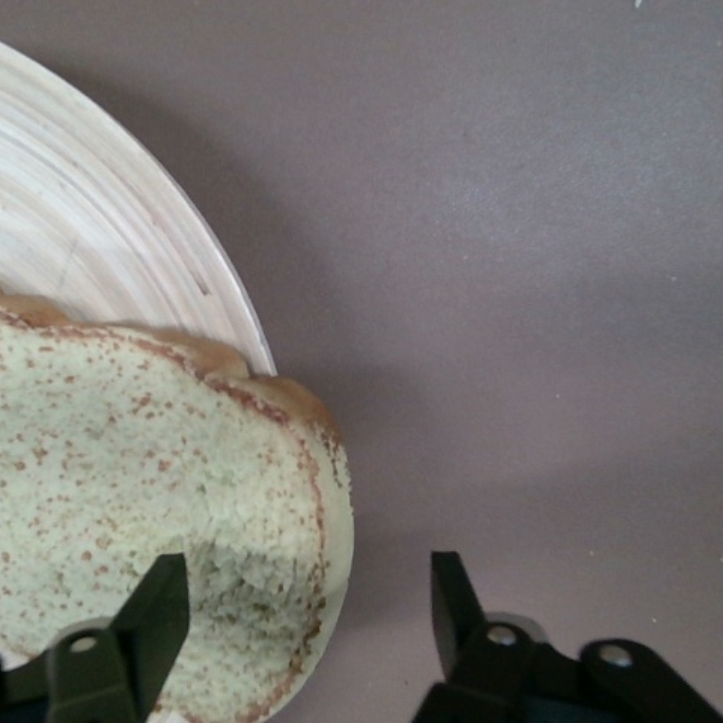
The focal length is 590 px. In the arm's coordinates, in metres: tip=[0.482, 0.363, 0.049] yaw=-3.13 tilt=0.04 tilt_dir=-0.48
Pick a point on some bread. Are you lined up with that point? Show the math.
Bread: pixel (83, 451)
Going straight down, the gripper lands at: (308, 576)
Offset right in the picture ≈ -0.064 m
Offset up in the picture ≈ 0.036 m
Picture right, in the arm's axes = (cos(yaw), sin(yaw)) = (cos(-3.13), sin(-3.13)) = (-1.000, -0.012)
Picture up, in the arm's axes = (-sin(yaw), cos(yaw)) = (0.012, -1.000)
Move = offset right × picture right + offset up × picture up = -0.064 × (-1.000, -0.012) + 0.036 × (0.012, -1.000) = (0.064, -0.035) m
New position = tip + move = (0.482, 0.363) + (0.064, -0.035) = (0.546, 0.328) m
Distance to move = √(0.064² + (-0.035)²) = 0.073 m
Lined up (within 0.02 m)? 0.073 ≥ 0.02, so no
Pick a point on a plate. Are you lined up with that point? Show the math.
Plate: pixel (0, 173)
Going straight down, the gripper lands at: (308, 576)
Offset right in the picture ≈ -0.092 m
Offset up in the picture ≈ 0.116 m
Picture right, in the arm's axes = (cos(yaw), sin(yaw)) = (cos(-3.13), sin(-3.13)) = (-1.000, -0.012)
Picture up, in the arm's axes = (-sin(yaw), cos(yaw)) = (0.012, -1.000)
Move = offset right × picture right + offset up × picture up = -0.092 × (-1.000, -0.012) + 0.116 × (0.012, -1.000) = (0.093, -0.115) m
New position = tip + move = (0.482, 0.363) + (0.093, -0.115) = (0.575, 0.248) m
Distance to move = √(0.093² + (-0.115)²) = 0.148 m
Lined up (within 0.02 m)? 0.148 ≥ 0.02, so no
